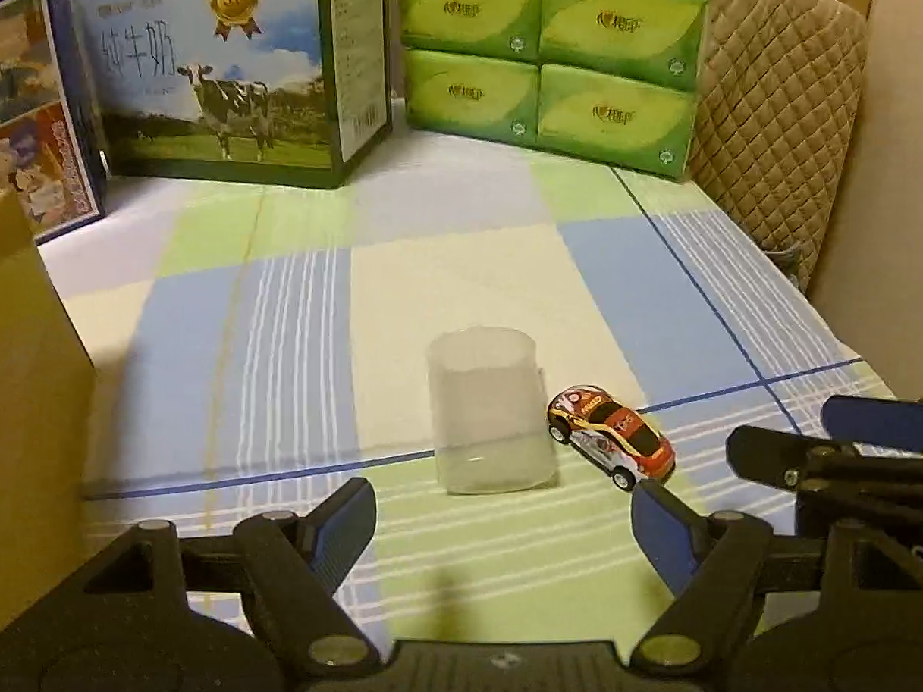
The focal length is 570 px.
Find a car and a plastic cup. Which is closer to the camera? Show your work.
Car: pixel (610, 433), depth ≈ 24.7 cm
Plastic cup: pixel (483, 378), depth ≈ 28.7 cm
Depths: 24.7 < 28.7
Closer to the camera: car
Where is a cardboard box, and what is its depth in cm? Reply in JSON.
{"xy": [239, 60], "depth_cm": 35.3}
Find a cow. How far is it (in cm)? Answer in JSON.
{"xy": [230, 104], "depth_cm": 38.1}
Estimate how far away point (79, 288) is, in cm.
32.9
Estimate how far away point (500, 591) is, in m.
0.21
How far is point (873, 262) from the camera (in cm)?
76.2
